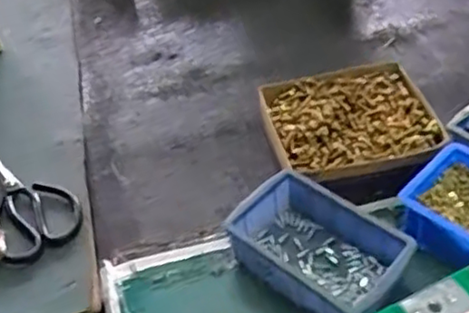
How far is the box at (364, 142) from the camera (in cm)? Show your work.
Edges: (265, 132), (447, 132)
Physical size ≈ 19.6 cm
Size in pixels = 447 - 265 = 182 px
Focal length ≈ 640 px
Distance from the camera = focal length · physical size / size in pixels = 640 · 19.6 / 182 = 68.9 cm
